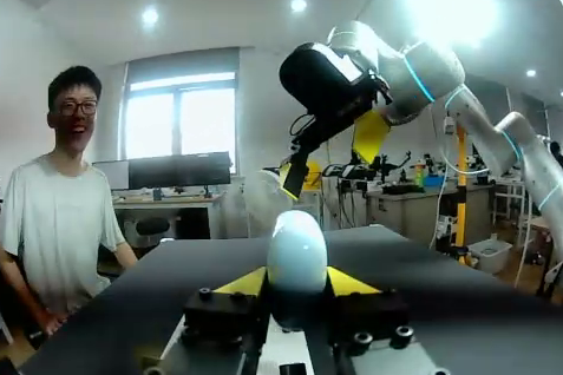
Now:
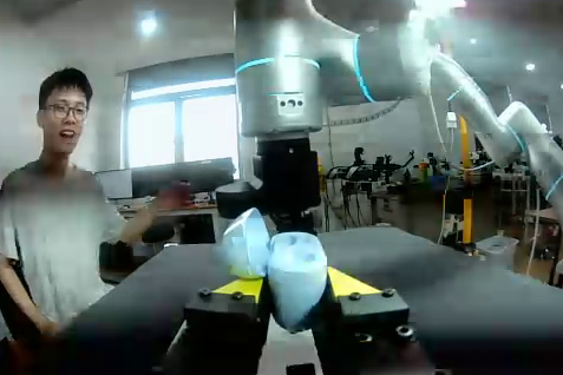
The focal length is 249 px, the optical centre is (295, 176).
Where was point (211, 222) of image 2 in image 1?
[207, 216]
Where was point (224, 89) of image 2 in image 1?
[224, 82]
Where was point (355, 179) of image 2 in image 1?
[351, 178]
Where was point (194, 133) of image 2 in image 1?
[192, 126]
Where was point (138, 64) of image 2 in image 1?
[139, 55]
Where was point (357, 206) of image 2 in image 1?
[352, 205]
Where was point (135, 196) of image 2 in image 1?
[131, 187]
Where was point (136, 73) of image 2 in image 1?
[136, 64]
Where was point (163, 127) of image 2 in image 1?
[161, 119]
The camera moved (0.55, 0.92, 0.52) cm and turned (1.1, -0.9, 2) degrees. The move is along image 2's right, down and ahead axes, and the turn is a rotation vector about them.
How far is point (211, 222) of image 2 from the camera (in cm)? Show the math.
Match in image 1: (207, 216)
Lens distortion: small
With the camera's turn undone = (207, 216) rotated by (-1.1, 0.9, -2) degrees = (213, 224)
Disparity in x = 213 − 211 = 2 px, too small to triangulate
Depth by eye ≈ 205.4 cm
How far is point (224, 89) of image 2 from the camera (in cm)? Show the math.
Match in image 1: (224, 82)
Lens distortion: too large to triangulate
Depth by eye ≈ 278.2 cm
